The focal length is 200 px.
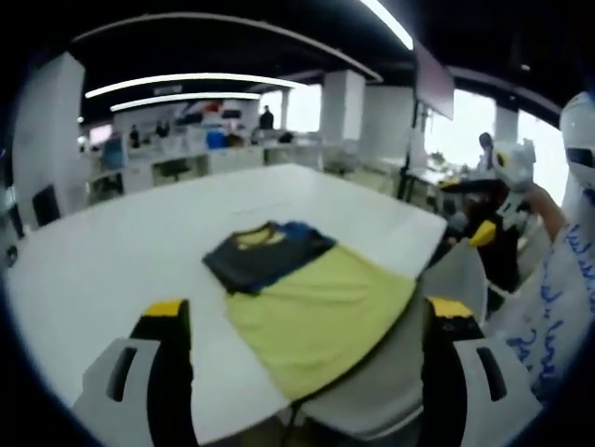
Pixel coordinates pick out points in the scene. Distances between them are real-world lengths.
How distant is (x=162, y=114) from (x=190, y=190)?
5.772 meters

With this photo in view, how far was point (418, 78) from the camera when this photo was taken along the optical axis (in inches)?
24.75

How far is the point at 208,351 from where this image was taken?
9.29 inches

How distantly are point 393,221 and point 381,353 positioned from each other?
557 mm

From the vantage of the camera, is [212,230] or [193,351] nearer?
[193,351]

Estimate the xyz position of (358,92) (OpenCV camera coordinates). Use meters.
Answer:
(1.313, -3.051, 4.013)

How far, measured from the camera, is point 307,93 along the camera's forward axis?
475.7 cm

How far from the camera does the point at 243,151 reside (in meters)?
2.471

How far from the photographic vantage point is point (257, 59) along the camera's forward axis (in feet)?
10.902

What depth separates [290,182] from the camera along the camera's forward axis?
1055 millimetres

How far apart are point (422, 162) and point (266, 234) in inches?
43.27

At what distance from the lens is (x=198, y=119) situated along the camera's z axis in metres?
4.702

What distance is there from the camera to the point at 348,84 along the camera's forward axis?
374.2cm

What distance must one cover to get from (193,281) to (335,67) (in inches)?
202.09

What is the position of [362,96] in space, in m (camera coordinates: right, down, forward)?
(1.436, -3.029, 4.131)

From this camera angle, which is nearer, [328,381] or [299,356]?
[328,381]
